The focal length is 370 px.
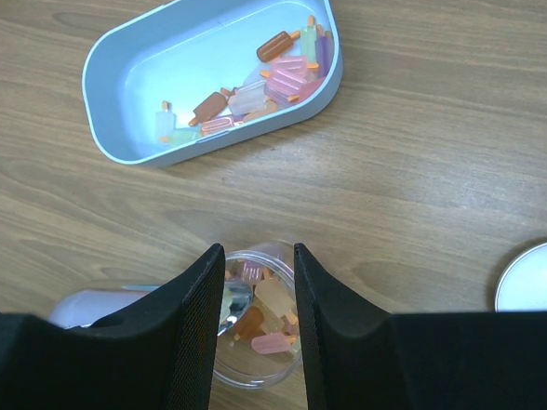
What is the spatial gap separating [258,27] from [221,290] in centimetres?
21.3

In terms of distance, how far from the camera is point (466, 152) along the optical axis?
0.238 metres

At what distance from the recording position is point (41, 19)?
0.339 metres

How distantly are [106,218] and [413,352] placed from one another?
1.087 ft

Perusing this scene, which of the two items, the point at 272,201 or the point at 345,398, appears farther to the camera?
the point at 272,201

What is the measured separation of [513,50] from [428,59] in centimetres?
5.1

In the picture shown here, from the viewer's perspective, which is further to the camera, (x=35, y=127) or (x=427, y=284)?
(x=35, y=127)

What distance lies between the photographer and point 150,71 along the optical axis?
299mm

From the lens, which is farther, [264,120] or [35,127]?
[35,127]

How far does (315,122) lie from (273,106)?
34 mm

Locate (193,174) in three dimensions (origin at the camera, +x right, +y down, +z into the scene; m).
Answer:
(-0.065, -0.025, 0.296)

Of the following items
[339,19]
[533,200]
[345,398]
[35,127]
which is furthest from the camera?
[35,127]

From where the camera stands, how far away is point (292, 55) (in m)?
0.263

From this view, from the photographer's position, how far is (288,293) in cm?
24.8

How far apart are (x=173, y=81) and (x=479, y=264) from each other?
10.34 inches

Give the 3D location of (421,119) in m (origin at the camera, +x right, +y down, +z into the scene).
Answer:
(0.100, -0.058, 0.246)

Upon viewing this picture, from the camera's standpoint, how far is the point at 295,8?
0.865 feet

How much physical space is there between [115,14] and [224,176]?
0.177m

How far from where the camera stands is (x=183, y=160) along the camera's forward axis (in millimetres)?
298

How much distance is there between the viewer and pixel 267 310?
0.256 m

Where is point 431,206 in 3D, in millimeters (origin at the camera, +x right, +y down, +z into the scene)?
(106, 1, 245)

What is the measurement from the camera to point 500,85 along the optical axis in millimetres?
232

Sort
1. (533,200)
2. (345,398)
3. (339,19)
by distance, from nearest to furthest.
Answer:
1. (345,398)
2. (533,200)
3. (339,19)
